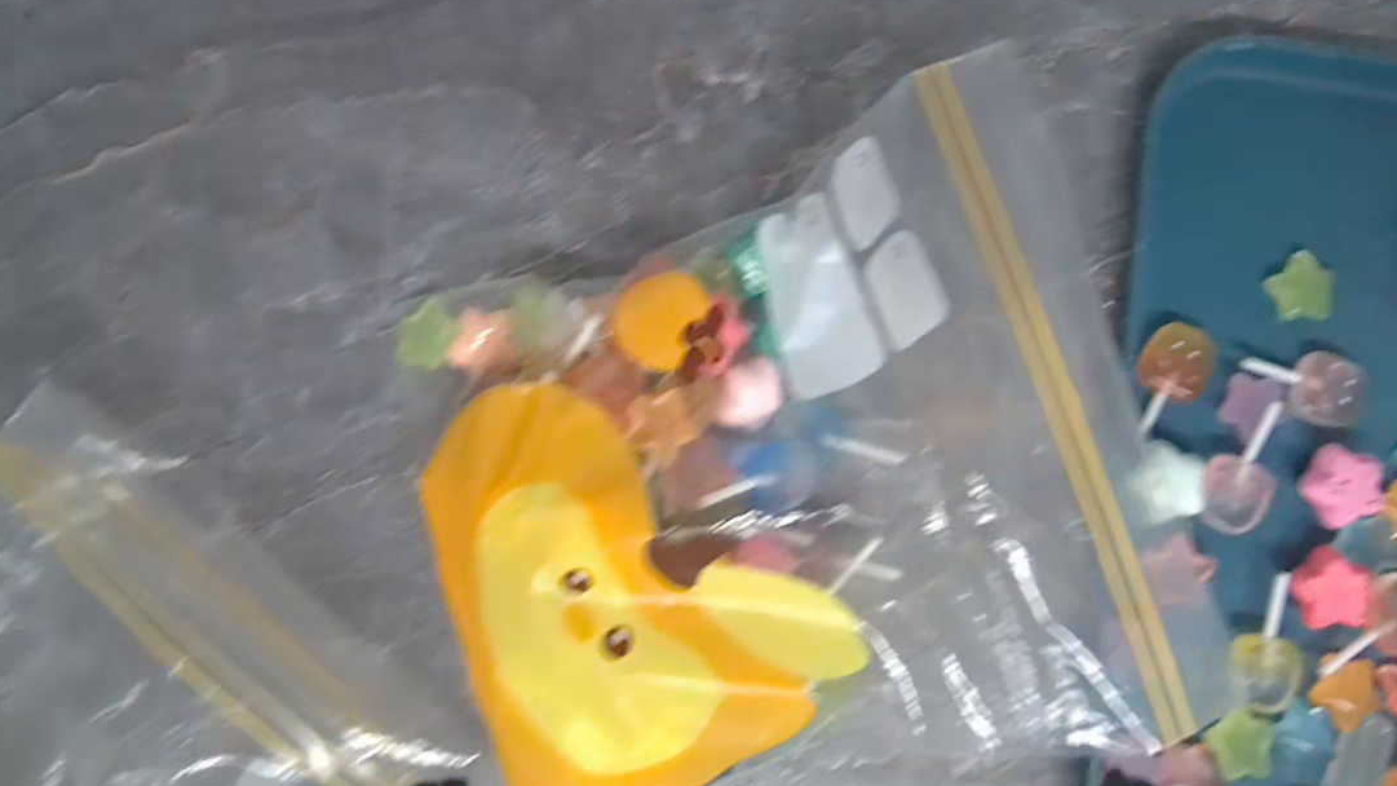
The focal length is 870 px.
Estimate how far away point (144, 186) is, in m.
0.28
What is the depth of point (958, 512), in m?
0.23
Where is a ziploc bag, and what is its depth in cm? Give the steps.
Position in the image: (798, 503)
Edge pixels: (453, 616), (1127, 379)
Size in pixels = √((1127 − 453)² + (616 − 379)²) = 714 px
True size ≈ 19.6 cm
Depth = focal length × true size ÷ size in pixels = 870 × 19.6 ÷ 714 = 23.9 cm
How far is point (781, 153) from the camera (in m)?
0.29
